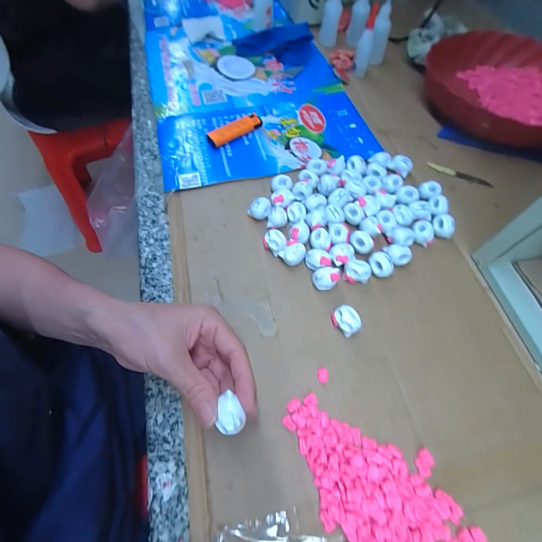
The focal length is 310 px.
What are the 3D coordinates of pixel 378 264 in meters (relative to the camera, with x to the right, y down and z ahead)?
(0.109, -0.008, 0.319)

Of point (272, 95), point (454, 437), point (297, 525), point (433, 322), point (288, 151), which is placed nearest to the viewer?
point (297, 525)

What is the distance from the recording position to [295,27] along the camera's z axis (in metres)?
0.505

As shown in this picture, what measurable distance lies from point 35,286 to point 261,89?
411mm

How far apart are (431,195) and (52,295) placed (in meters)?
0.410

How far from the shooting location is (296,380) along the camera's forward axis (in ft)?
0.901

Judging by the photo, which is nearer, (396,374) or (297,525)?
(297,525)

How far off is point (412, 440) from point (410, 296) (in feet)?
0.435

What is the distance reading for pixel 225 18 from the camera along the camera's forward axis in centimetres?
53.2

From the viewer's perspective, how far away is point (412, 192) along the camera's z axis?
0.364 m

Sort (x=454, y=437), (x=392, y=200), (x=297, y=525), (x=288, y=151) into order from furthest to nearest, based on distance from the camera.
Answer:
(x=288, y=151) → (x=392, y=200) → (x=454, y=437) → (x=297, y=525)

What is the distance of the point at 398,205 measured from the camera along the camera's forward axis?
0.355m

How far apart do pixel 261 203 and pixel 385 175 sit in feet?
0.533

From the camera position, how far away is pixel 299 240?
32.3 cm

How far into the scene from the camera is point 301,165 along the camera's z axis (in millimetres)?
390

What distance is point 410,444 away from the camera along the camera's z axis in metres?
0.256

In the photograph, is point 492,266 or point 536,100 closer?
point 492,266

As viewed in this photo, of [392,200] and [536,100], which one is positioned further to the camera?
[536,100]

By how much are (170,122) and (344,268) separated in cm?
31.7

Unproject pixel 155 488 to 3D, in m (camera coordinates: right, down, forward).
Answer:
(-0.090, 0.167, 0.237)

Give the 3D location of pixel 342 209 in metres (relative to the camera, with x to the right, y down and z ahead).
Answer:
(0.080, -0.071, 0.349)

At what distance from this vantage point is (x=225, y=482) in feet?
0.786

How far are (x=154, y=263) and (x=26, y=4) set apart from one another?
0.617 meters
